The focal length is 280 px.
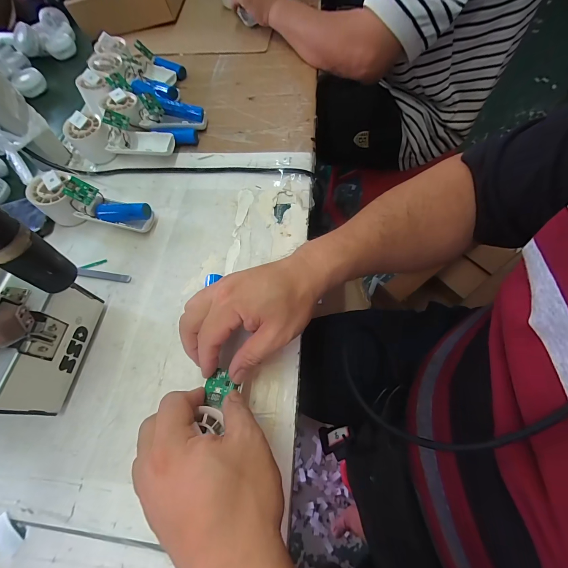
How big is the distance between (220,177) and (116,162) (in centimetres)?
18.3

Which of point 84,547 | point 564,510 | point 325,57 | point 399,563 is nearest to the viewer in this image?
point 564,510

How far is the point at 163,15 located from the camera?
2.079ft

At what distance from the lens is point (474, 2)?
469 millimetres

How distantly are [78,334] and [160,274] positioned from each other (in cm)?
10.9

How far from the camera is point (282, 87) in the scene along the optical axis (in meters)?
0.510

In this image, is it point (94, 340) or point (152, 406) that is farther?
point (94, 340)

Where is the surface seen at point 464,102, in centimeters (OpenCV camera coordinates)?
(37.7, -38.2, 60.6)

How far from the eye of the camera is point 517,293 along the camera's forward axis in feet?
0.743

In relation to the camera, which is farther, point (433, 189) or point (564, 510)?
point (433, 189)

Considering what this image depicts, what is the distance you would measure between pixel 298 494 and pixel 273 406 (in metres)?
0.741

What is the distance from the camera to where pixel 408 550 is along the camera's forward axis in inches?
11.91

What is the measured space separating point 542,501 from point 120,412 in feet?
1.134

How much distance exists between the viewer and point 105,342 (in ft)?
1.066

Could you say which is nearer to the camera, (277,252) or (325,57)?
(277,252)

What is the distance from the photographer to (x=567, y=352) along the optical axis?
0.619 ft

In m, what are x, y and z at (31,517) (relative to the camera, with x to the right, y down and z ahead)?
(-0.230, 0.212, 0.254)

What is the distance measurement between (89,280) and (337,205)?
3.495ft

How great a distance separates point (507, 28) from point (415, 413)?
67.0cm

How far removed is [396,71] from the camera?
0.590 metres

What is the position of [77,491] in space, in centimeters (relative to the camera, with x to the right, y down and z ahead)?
(-19.3, 19.4, 26.2)

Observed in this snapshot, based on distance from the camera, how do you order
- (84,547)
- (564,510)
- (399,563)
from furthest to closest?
(399,563)
(84,547)
(564,510)

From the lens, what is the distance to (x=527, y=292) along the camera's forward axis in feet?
0.700
